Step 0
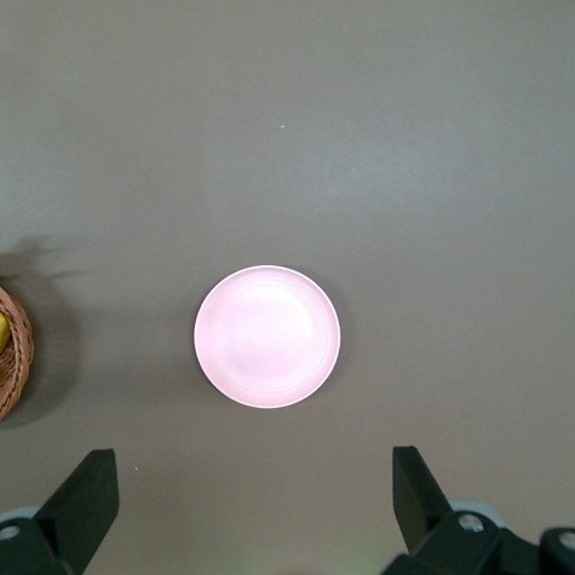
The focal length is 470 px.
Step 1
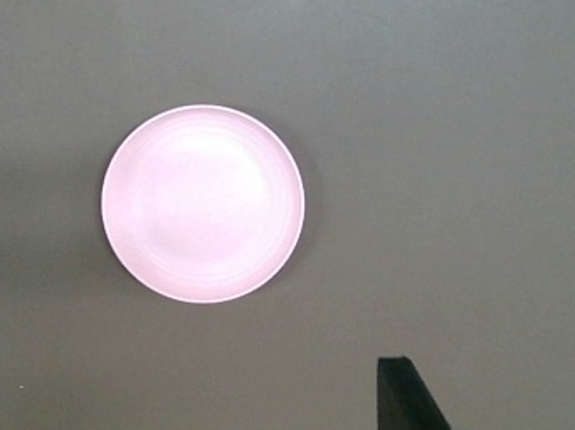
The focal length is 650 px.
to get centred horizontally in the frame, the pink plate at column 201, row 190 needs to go right.
